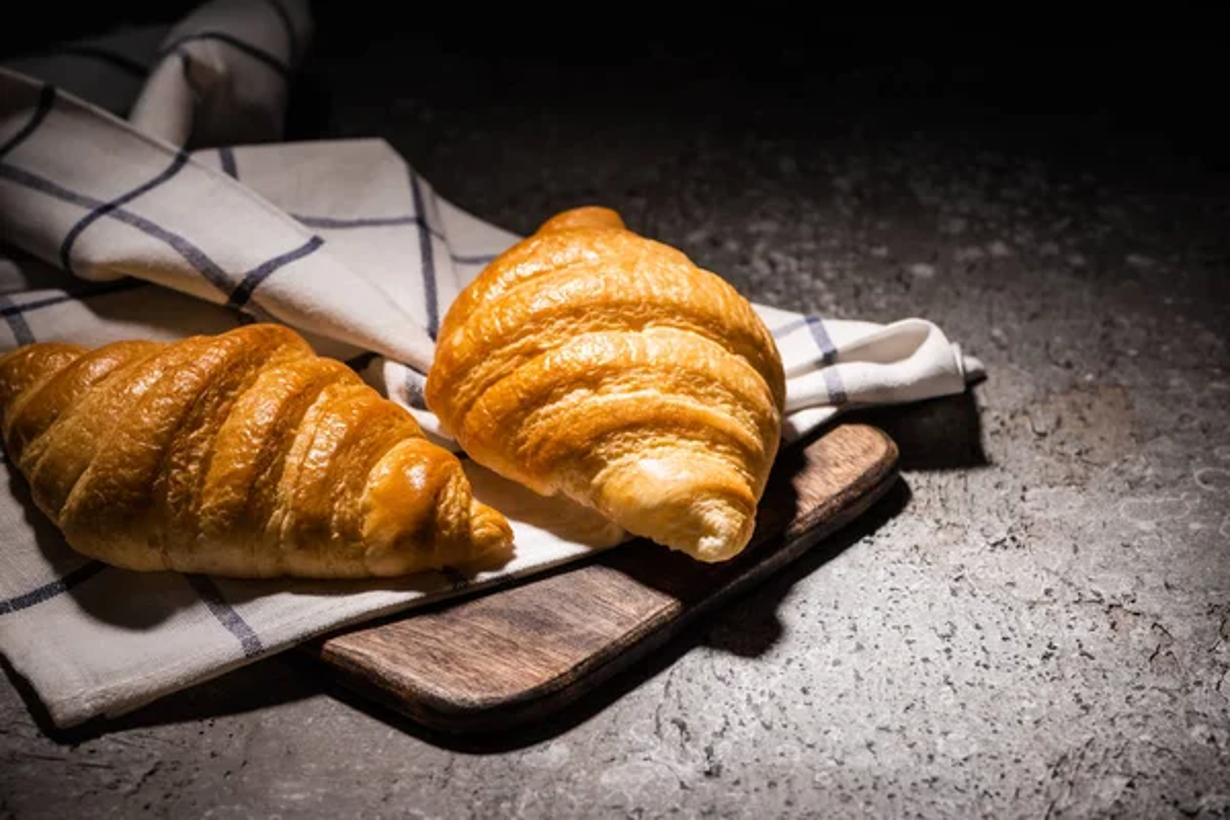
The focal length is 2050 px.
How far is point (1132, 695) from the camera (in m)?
0.535
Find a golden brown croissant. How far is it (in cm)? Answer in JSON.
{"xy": [616, 384], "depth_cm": 55.9}
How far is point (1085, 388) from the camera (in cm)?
65.8
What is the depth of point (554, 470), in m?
0.561
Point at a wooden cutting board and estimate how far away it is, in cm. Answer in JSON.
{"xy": [595, 605], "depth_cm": 54.7}
